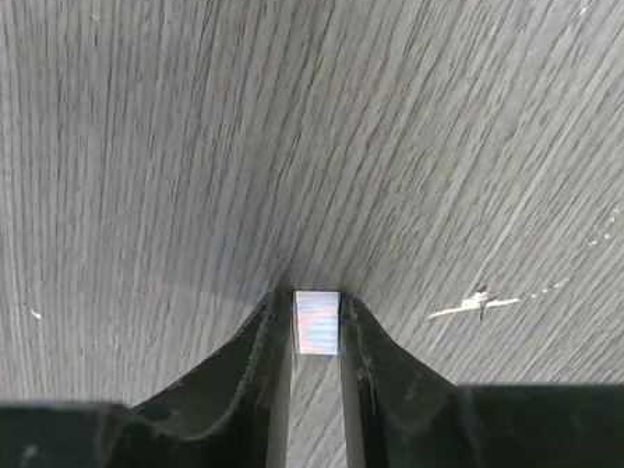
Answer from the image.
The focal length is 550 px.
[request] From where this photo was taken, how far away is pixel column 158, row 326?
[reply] 16.0 cm.
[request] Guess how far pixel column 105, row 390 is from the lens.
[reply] 18.1 cm.
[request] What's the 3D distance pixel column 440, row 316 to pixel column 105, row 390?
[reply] 11.2 cm.
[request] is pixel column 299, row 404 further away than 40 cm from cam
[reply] No.
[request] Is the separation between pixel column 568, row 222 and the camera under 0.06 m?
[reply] No.
